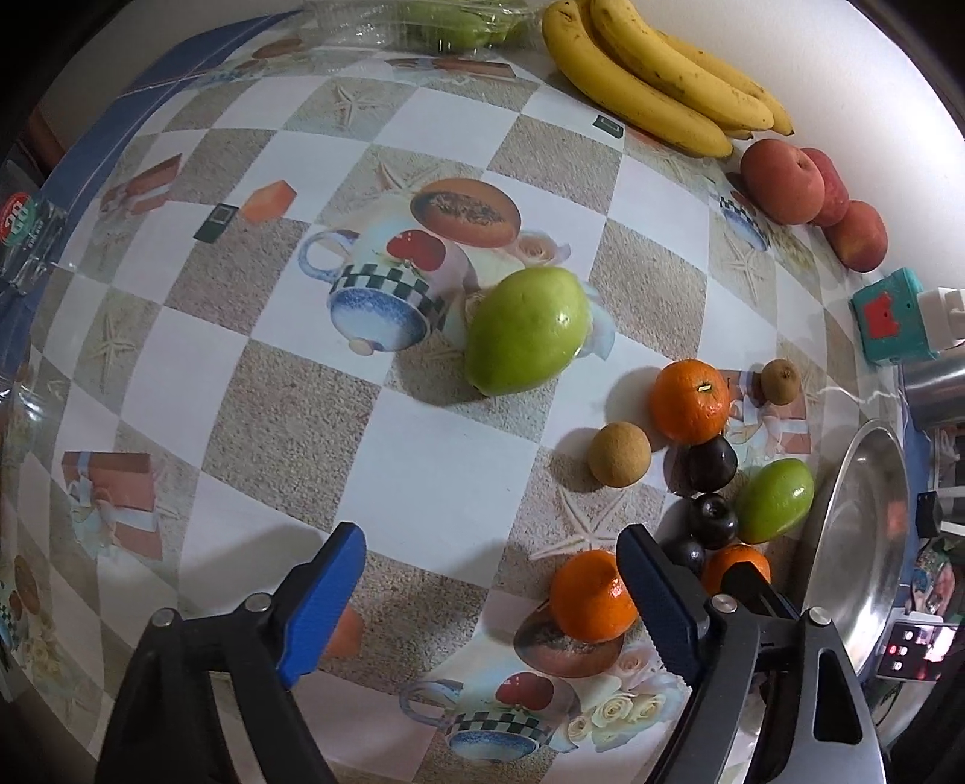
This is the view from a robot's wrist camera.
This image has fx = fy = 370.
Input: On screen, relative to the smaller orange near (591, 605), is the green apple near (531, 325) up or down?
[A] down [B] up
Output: [B] up
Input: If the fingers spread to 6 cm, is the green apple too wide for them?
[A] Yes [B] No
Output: [B] No
